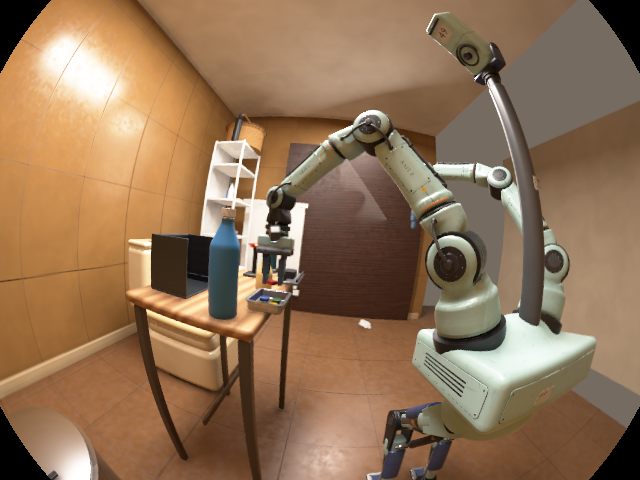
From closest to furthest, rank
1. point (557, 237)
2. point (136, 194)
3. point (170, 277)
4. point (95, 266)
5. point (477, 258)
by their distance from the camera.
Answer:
1. point (477, 258)
2. point (170, 277)
3. point (95, 266)
4. point (136, 194)
5. point (557, 237)

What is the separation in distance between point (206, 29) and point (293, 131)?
1786mm

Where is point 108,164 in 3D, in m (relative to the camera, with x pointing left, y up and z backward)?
(1.463, 0.522, -0.926)

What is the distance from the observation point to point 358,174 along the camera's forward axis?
255.5 centimetres

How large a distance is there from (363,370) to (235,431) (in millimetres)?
1036

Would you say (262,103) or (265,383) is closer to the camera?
(265,383)

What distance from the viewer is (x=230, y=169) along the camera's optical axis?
2.12 m

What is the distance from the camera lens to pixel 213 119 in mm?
2152

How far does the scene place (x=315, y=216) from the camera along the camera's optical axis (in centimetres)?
259.0

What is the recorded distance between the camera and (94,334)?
83.0cm

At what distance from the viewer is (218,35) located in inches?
43.52

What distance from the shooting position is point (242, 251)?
2601 mm

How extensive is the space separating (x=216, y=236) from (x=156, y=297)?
0.859ft

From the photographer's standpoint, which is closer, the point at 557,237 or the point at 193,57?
the point at 193,57

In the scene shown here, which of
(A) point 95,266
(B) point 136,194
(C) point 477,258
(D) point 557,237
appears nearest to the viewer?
(C) point 477,258

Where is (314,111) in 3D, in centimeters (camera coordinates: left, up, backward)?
(7.2, 167.5, -249.4)

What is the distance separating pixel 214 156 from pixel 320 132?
55.79 inches

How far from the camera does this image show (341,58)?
145.9 cm

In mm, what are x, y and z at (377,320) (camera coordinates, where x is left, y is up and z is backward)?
(-721, -1010, -2535)

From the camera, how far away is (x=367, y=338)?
2009 millimetres

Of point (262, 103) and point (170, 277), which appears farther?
point (262, 103)

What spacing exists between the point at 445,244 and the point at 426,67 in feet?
6.51

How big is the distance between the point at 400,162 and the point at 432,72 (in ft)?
6.23
